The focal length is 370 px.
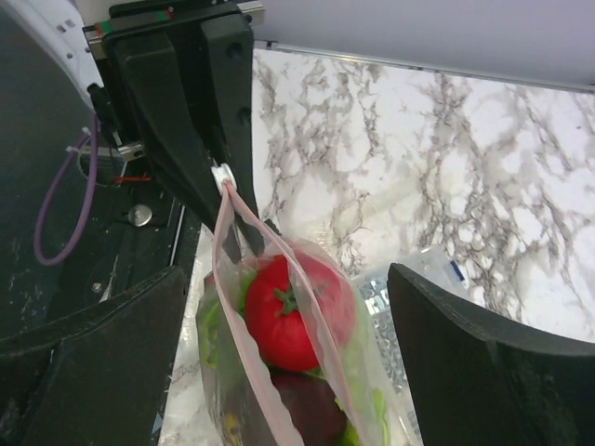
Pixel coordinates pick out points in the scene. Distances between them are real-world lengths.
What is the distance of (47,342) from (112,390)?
0.075 ft

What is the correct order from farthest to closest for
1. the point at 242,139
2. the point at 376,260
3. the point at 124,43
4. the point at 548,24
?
the point at 548,24
the point at 376,260
the point at 242,139
the point at 124,43

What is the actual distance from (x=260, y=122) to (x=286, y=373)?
0.398 m

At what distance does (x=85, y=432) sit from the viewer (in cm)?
7.9

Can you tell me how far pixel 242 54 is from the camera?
163 millimetres

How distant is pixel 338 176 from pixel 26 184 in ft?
1.373

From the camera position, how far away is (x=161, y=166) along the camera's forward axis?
20.1 cm

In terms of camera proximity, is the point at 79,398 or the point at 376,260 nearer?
the point at 79,398

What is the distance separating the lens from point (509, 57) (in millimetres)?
639

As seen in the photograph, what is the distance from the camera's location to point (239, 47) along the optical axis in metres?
0.161

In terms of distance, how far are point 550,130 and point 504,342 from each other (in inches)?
26.02

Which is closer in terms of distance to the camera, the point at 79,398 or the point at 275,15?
the point at 79,398

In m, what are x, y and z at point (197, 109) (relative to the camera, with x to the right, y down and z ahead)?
(-0.052, -0.059, 0.186)

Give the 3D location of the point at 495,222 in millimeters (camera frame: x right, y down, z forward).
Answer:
(278, -4, 515)

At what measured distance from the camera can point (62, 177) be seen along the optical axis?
0.482 meters

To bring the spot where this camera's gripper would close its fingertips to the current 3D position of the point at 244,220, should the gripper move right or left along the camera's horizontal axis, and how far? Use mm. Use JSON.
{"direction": "left", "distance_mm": 24}

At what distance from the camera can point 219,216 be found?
0.618ft

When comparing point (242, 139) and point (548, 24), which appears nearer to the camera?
point (242, 139)

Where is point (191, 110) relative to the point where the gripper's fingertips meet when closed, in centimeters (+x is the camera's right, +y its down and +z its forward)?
(-4.9, -7.8, 3.6)

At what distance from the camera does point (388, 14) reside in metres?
0.584

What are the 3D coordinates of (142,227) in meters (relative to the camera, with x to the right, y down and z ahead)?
(-0.202, 0.003, 0.467)

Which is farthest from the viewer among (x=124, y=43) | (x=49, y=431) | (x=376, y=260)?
(x=376, y=260)

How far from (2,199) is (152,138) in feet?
1.381

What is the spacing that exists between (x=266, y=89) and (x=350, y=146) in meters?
0.162

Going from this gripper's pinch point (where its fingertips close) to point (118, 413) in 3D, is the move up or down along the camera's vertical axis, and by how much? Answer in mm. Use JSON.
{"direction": "down", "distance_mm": 29}

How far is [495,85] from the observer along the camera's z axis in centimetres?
61.5

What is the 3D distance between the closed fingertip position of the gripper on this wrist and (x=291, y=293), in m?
0.089
